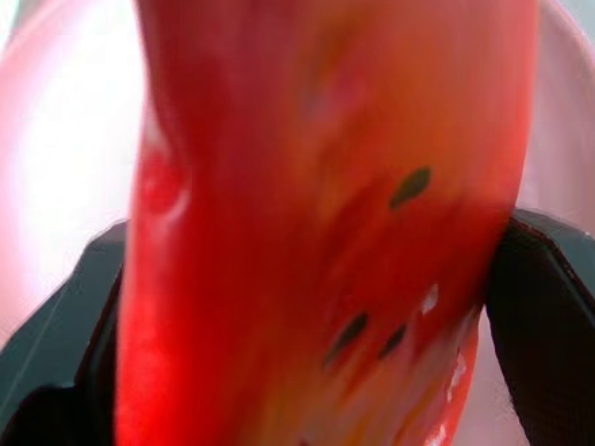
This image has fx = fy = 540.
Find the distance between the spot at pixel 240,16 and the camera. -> Around 6.3 cm.
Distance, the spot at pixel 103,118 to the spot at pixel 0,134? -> Around 3.8 cm.
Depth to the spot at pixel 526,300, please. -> Around 7.7 cm.
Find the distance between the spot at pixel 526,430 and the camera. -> Around 7.8 cm.
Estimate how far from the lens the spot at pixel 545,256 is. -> Around 7.3 cm.
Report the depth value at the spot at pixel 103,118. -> Around 18.9 cm.
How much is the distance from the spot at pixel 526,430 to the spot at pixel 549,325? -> Around 1.7 cm.
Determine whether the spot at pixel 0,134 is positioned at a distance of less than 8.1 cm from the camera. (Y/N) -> N.
